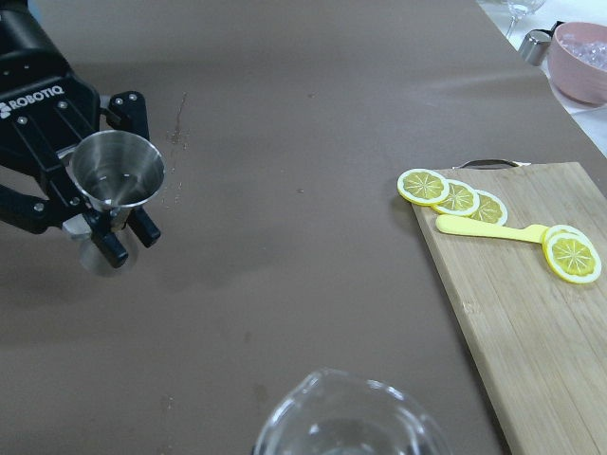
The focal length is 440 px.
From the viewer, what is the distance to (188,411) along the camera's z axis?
354 mm

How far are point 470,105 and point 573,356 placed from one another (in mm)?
395

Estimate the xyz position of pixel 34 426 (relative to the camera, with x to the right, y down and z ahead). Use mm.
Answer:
(-208, 155, 337)

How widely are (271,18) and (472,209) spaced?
50.9cm

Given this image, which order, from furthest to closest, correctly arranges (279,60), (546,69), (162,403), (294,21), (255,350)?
(546,69), (294,21), (279,60), (255,350), (162,403)

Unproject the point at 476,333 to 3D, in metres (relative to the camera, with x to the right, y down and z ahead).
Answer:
(0.158, 0.098, 0.402)

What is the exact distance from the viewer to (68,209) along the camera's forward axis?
27.0 cm

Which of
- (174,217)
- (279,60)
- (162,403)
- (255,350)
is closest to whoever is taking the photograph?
(162,403)

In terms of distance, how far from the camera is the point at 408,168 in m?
0.56

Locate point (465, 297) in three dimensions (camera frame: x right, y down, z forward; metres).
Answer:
(0.156, 0.069, 0.425)

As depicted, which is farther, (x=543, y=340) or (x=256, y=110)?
(x=256, y=110)

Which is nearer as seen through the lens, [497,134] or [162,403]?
[162,403]

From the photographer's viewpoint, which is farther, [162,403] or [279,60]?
[279,60]

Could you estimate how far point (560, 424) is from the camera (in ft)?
1.17

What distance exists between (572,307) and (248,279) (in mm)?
318

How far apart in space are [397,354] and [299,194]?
8.31 inches

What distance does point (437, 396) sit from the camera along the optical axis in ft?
1.25

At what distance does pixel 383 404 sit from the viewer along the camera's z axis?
370 millimetres

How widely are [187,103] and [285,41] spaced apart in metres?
0.23

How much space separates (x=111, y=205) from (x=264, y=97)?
1.338 feet

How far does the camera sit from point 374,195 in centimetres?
52.2

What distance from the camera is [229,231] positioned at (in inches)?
18.50

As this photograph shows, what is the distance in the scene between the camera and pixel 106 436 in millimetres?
337
